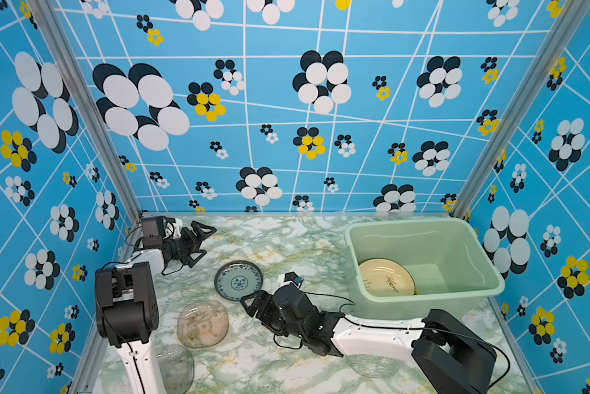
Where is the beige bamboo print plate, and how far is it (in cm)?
(381, 276), 101.3 cm
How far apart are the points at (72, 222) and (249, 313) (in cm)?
55.1
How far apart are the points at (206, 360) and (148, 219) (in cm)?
40.1
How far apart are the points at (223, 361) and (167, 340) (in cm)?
17.1
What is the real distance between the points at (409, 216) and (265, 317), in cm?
74.7
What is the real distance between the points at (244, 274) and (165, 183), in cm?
43.4
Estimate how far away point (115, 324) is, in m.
0.58
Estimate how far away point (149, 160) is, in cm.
109.3
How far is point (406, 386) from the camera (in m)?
0.85
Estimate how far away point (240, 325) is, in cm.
95.4
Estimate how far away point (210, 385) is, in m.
0.85
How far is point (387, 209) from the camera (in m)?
1.26
